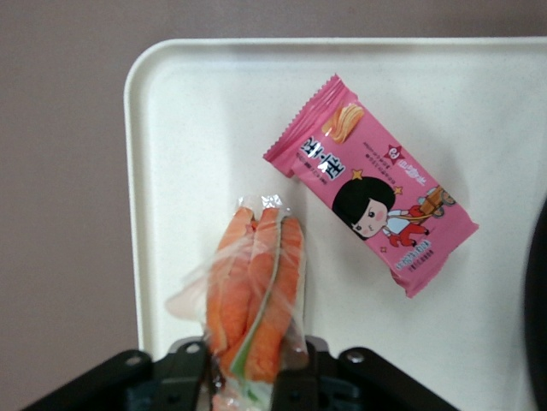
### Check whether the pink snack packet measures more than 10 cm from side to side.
Nope

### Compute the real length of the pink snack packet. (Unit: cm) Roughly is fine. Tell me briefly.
Around 11 cm long.

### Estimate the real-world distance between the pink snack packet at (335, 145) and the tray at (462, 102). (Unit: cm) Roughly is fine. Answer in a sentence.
The distance is about 9 cm.

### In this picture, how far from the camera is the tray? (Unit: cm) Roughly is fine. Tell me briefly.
19 cm from the camera.

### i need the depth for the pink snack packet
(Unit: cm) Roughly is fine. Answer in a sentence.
The depth is 17 cm.

